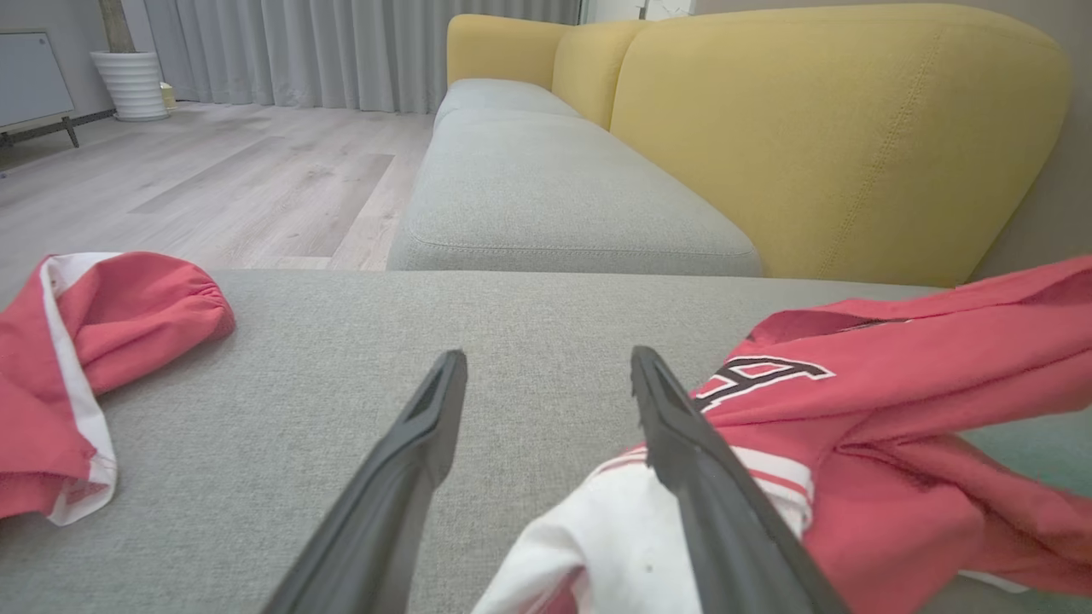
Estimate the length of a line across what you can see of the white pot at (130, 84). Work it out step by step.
Physical span ≈ 28.1 cm
Opposite edges: (108, 89), (160, 79)
Span in pixels = √((160 − 108)² + (89 − 79)²) = 53 px
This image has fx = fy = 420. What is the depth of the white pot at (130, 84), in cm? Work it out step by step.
Depth = focal length × physical span / span in pixels = 420 × 28.1 / 53 = 222.7 cm
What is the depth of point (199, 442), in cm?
20.8
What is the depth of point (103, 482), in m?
0.175
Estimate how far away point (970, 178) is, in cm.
52.3
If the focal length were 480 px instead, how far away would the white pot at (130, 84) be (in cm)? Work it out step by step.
Depth = focal length × physical span / span in pixels = 480 × 28.1 / 53 = 254.5 cm
